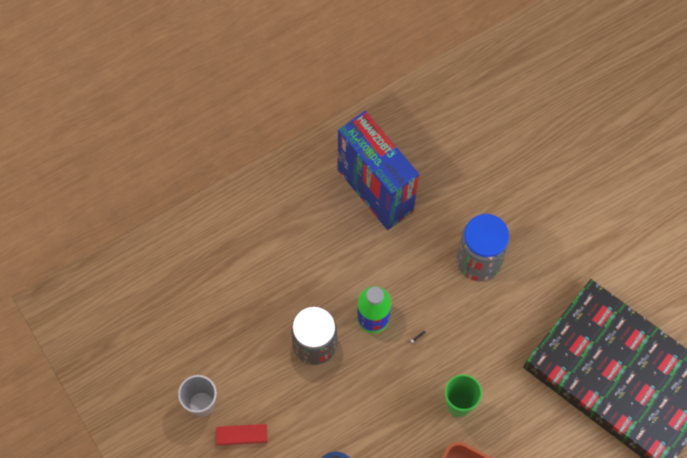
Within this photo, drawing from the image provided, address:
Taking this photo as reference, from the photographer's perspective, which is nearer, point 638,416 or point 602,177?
point 638,416

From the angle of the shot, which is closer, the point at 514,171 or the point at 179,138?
the point at 514,171

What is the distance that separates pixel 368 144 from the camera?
8.421 ft

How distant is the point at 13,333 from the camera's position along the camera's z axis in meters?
3.55

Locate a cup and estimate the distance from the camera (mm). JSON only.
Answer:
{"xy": [462, 395], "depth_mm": 2606}

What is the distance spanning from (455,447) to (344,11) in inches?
65.00

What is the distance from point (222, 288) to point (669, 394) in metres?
0.84

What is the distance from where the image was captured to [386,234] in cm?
271.6

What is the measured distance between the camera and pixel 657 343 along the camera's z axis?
2.59 m

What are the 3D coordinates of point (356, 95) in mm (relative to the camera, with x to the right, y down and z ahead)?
(35, -356, 3782)

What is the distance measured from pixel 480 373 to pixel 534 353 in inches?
4.36

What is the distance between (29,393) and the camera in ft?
11.49

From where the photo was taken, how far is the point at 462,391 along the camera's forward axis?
2593 millimetres

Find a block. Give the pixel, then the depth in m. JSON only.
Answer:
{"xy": [241, 434], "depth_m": 2.566}

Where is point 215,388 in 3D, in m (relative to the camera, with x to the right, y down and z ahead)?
(-0.229, 0.285, 2.525)

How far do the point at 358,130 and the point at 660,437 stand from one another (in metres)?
0.77

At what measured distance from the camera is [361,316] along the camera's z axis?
8.494ft

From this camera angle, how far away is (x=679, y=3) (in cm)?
289.0

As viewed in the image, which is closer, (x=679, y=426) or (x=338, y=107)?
(x=679, y=426)
